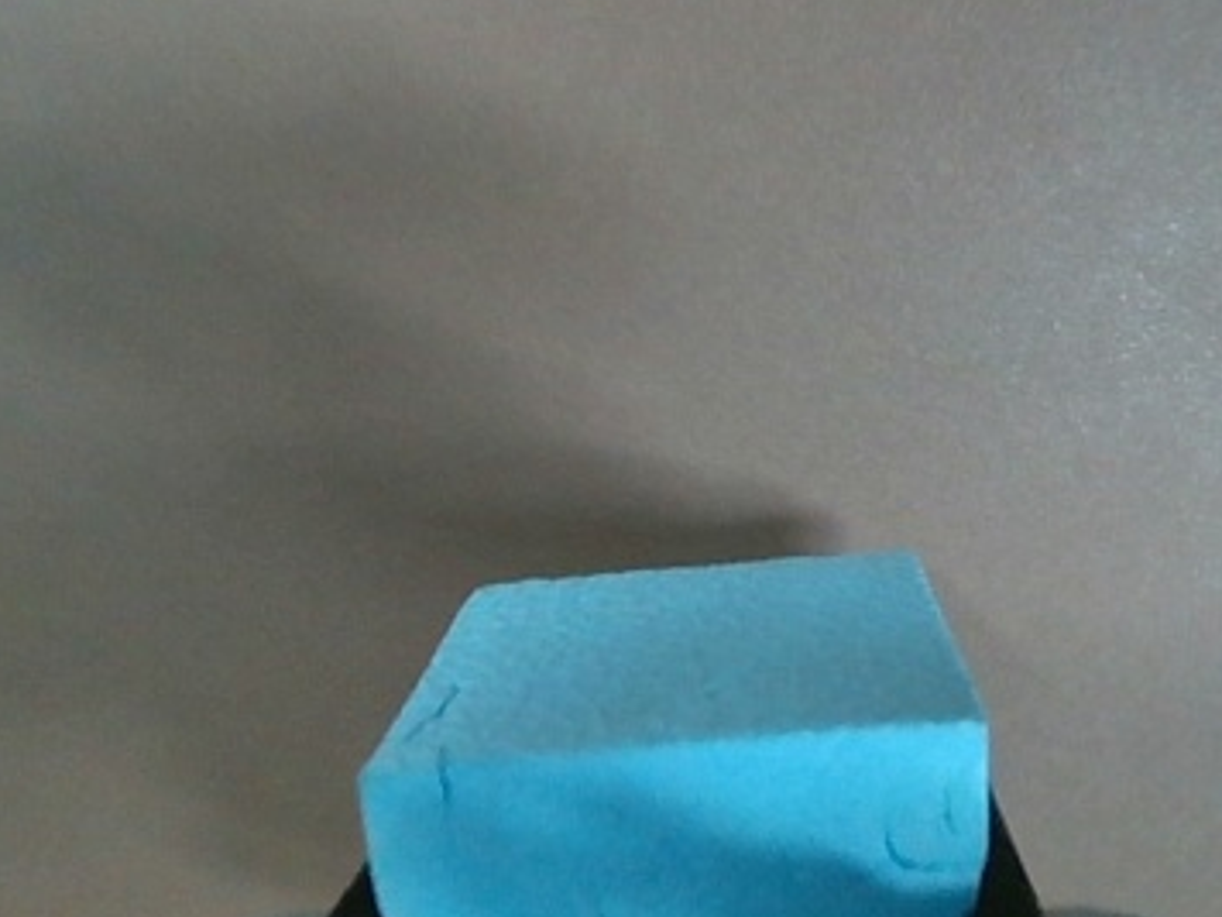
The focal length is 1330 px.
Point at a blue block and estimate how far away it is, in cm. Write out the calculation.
Pixel: (674, 808)
Opposite edges: (372, 856), (983, 856)
Size in pixels = 983 − 372 = 611 px
True size ≈ 5.6 cm
Depth = focal length × true size ÷ size in pixels = 1330 × 5.6 ÷ 611 = 12.2 cm
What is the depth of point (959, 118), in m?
0.200
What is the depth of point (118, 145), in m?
0.198
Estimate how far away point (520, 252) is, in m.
0.200
